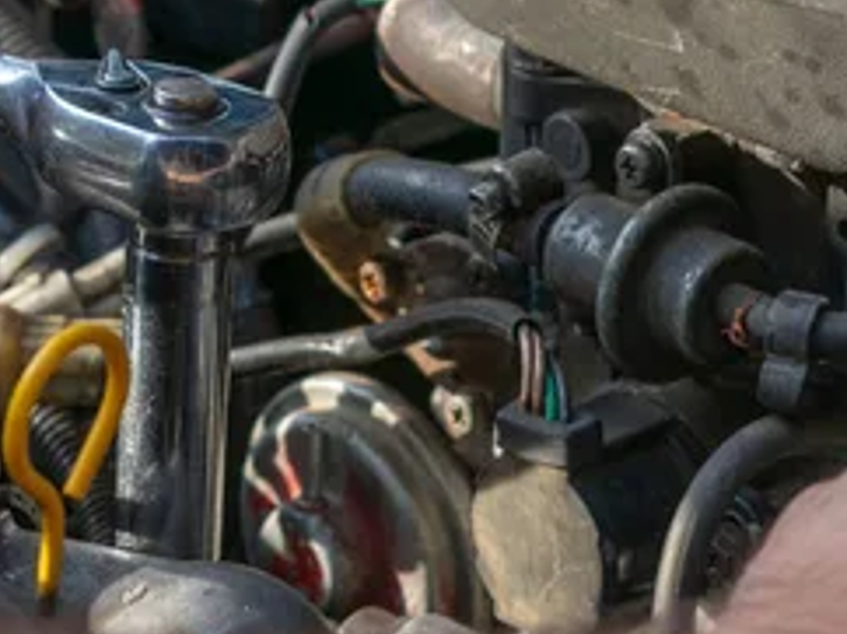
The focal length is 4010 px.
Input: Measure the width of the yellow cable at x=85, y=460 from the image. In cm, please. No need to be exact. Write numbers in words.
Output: three centimetres
